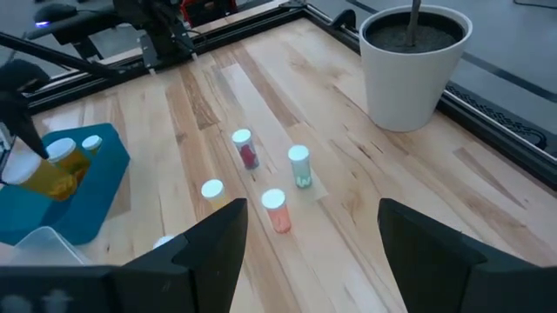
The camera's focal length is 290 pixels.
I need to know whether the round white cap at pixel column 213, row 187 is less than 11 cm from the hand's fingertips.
Nope.
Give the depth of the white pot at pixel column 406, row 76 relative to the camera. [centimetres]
From the lens, the white pot is about 34.6 cm away.
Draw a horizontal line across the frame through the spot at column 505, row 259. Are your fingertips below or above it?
In the frame, the fingertips are above the spot at column 505, row 259.
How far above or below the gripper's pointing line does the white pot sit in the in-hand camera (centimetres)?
According to the wrist camera, the white pot sits relative to the claw's center line at 2.9 cm up.
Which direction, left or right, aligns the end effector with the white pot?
To center on the white pot, the arm must translate right.
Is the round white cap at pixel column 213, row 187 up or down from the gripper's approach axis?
In the gripper's frame, pointing straight at the round white cap at pixel column 213, row 187 requires the gripper to move down.
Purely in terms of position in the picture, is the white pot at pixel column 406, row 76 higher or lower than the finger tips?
In the picture, the white pot at pixel column 406, row 76 appears higher than the finger tips.
